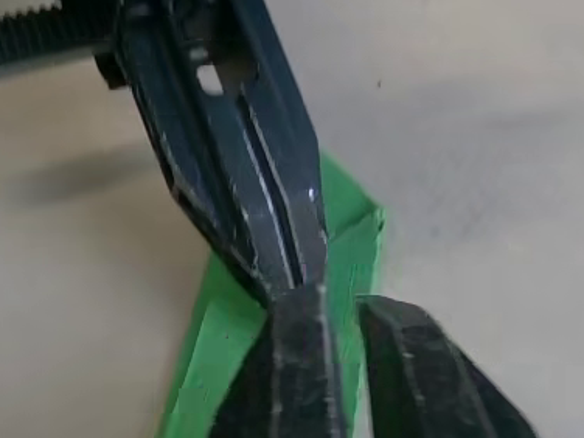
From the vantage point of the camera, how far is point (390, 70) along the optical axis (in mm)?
185

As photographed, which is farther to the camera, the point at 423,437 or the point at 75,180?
the point at 75,180

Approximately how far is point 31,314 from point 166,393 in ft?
0.12

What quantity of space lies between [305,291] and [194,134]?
0.126ft

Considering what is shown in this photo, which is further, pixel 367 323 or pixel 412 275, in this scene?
pixel 412 275

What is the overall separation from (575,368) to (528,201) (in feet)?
0.15

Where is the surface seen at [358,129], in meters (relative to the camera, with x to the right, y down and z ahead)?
(0.019, -0.025, 0.171)

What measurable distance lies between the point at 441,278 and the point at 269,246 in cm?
5.0

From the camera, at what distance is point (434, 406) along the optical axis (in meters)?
0.07

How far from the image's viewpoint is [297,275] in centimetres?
11.5

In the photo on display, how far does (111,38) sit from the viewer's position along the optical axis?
123mm

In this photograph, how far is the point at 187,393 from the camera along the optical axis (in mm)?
123

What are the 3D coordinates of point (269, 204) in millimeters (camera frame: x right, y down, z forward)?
(-4, -3, 116)

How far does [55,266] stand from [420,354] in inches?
3.75

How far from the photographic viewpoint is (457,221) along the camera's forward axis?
0.15 m

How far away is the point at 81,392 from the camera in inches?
4.74

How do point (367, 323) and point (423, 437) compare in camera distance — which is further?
point (367, 323)

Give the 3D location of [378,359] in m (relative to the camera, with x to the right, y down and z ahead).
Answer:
(0.011, 0.019, 0.080)

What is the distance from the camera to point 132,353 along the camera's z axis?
0.416 feet

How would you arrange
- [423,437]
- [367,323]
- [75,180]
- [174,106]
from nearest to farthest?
[423,437], [367,323], [174,106], [75,180]

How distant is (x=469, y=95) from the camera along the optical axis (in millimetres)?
180

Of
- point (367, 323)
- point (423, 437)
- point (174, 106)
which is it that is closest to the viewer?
point (423, 437)

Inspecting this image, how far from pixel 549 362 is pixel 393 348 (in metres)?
0.07
